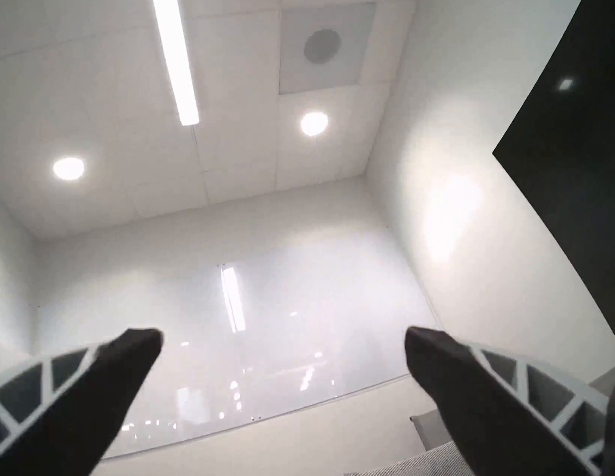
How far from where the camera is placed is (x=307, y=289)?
2.879m

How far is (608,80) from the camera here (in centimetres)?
107.5

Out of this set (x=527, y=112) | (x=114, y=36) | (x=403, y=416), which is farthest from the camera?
(x=403, y=416)

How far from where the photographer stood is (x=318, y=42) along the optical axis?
7.254 ft

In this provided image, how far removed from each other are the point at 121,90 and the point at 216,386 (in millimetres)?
2022

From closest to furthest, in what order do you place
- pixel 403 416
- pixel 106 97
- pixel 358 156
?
pixel 106 97 → pixel 403 416 → pixel 358 156

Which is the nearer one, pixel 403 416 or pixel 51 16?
pixel 51 16

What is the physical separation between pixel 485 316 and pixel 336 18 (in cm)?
204.2

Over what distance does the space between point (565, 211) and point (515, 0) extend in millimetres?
968

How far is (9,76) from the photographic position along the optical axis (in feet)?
5.525

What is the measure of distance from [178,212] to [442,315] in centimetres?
234.7

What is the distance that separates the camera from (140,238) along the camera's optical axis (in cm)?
297.9

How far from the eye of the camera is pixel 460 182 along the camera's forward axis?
2.220 metres

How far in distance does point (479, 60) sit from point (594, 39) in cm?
78.3

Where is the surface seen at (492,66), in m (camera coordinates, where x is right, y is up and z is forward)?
(0.935, 0.858, 1.748)

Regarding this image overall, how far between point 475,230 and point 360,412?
1418mm

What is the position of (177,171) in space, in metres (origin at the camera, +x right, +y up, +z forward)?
(-0.996, 0.518, 2.740)

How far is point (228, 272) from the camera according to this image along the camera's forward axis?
2896mm

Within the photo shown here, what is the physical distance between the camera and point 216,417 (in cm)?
233.3

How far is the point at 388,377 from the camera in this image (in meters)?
2.572

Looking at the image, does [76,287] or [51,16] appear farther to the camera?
[76,287]

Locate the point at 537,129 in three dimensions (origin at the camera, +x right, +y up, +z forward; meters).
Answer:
(0.953, 0.445, 1.436)

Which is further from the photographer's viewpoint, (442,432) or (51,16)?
(442,432)
